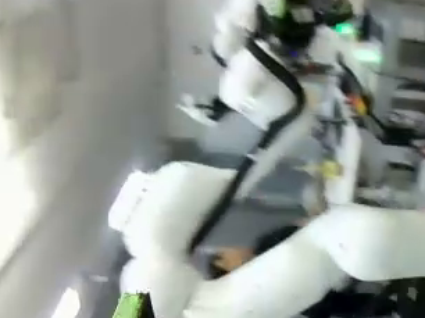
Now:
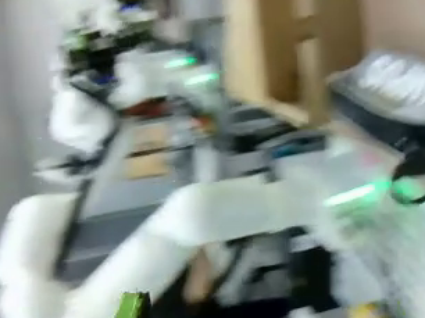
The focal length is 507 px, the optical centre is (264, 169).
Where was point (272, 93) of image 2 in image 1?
out of view
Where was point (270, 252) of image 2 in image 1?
hidden
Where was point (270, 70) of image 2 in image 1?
out of view
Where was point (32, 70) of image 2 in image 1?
out of view
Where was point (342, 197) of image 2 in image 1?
out of view
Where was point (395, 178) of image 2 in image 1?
out of view
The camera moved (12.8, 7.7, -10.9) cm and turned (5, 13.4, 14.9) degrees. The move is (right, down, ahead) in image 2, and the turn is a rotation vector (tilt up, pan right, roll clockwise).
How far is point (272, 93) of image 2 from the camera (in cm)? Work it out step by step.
Same point in image 1: out of view, so can't triangulate
Estimated depth: about 78.1 cm
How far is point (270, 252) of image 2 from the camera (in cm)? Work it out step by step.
Same point in image 1: hidden, so can't triangulate
Estimated depth: about 282.4 cm
